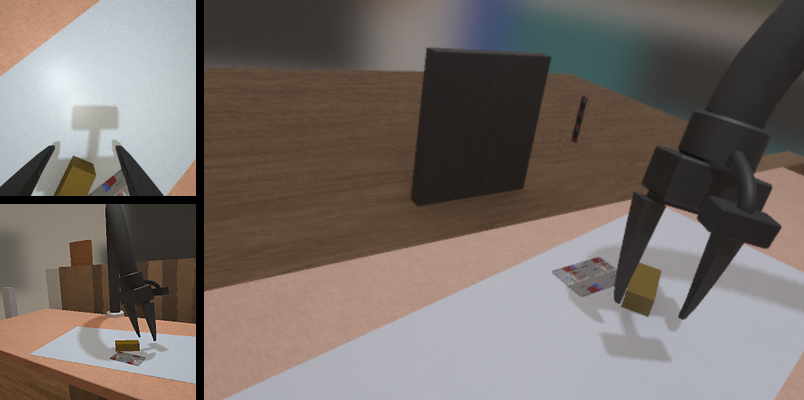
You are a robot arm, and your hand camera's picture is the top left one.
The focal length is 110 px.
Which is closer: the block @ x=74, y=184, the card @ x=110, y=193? Going with the block.
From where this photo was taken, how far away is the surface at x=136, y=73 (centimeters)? Roughly 16.6 centimeters from the viewpoint.
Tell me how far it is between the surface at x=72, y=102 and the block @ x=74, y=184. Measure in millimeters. roughly 94 millimeters
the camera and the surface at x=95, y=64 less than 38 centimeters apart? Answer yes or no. yes
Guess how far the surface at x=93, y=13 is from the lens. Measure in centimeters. Looks like 15.1 centimeters.
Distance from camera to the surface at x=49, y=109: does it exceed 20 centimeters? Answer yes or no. no
